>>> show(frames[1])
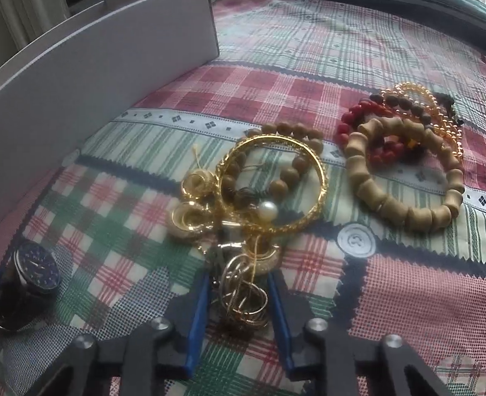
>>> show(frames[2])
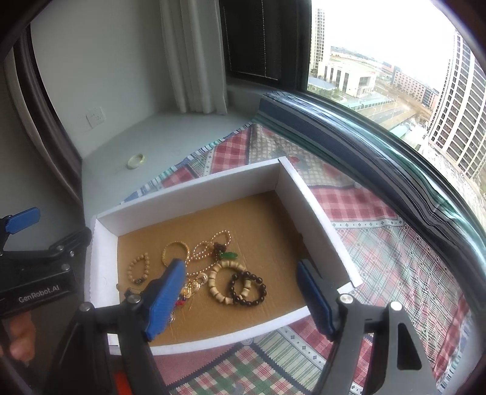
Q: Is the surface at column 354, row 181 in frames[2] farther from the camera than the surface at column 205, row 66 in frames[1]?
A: Yep.
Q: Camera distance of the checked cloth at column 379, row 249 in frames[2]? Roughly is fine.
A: 345 millimeters.
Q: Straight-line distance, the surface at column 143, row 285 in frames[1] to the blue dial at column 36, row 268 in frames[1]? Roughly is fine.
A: 74 millimeters.
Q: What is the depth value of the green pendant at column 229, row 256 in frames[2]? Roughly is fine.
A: 366 millimeters.
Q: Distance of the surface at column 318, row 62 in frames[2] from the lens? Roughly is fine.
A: 465 millimeters.
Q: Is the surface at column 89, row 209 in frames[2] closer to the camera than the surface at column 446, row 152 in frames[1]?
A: Nope.
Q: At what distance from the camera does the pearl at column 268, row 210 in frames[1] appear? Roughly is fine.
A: 135 millimeters.
